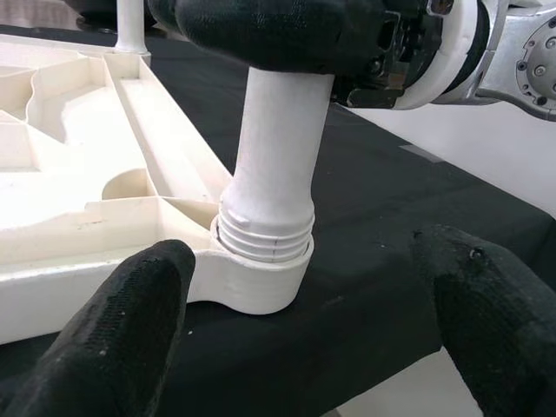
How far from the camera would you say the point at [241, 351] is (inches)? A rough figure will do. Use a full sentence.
The distance from the camera to the point at [241, 351] is 6 in.
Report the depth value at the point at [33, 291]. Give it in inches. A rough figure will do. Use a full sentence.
Measured from the camera, the point at [33, 291] is 5 in away.
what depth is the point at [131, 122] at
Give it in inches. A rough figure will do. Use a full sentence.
Along the camera's viewing axis, the point at [131, 122] is 12 in out.
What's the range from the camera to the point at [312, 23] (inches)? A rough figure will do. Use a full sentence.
The point at [312, 23] sits 4 in from the camera.
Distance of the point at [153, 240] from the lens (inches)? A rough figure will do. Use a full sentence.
Judging by eye, the point at [153, 240] is 7 in from the camera.
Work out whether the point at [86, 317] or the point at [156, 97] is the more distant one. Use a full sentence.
Measured from the camera, the farther of the point at [86, 317] and the point at [156, 97] is the point at [156, 97].
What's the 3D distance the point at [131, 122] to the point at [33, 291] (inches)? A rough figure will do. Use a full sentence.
The segment joining the point at [131, 122] and the point at [33, 291] has a length of 8 in.
